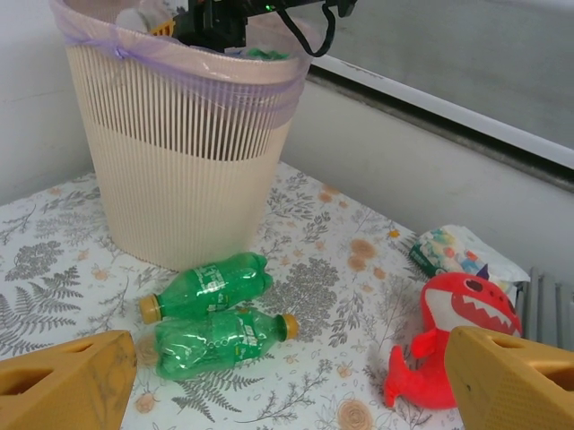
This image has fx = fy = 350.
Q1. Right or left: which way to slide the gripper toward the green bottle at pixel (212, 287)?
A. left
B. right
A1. A

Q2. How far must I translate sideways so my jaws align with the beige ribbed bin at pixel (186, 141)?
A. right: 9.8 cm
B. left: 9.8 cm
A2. B

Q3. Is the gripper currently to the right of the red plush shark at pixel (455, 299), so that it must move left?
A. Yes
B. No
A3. B

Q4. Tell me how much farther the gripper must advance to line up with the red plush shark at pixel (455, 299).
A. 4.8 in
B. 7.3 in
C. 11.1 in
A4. C

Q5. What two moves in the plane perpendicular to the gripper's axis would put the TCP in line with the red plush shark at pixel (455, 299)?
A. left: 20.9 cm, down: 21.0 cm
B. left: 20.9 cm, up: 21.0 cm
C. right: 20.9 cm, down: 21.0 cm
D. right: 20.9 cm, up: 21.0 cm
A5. C

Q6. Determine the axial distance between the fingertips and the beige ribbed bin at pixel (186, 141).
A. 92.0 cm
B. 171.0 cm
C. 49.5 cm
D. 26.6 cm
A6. D

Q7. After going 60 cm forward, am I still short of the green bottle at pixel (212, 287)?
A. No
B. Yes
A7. A

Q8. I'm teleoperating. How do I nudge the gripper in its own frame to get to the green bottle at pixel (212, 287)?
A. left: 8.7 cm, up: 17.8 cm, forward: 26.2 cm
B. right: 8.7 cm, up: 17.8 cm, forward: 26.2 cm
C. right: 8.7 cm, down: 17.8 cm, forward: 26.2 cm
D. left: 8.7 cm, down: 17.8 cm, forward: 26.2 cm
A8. D

